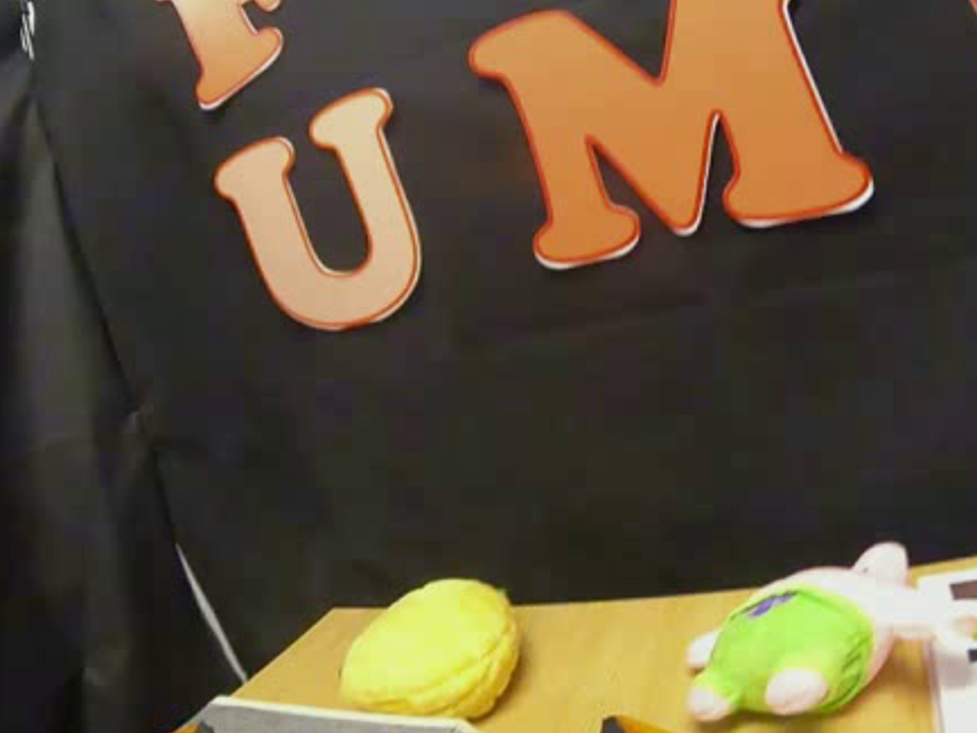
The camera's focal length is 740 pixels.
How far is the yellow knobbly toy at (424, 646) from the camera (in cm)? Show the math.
True span ≈ 14.5 cm
Opposite edges: (352, 643), (516, 650)
Span in the image = sqrt((516 - 352)^2 + (650 - 643)^2) = 164 px
Distance = focal length * true span / span in the image = 740 * 14.5 / 164 = 65.4 cm
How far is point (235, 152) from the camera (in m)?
0.956
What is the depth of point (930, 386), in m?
0.618
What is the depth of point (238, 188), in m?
0.970
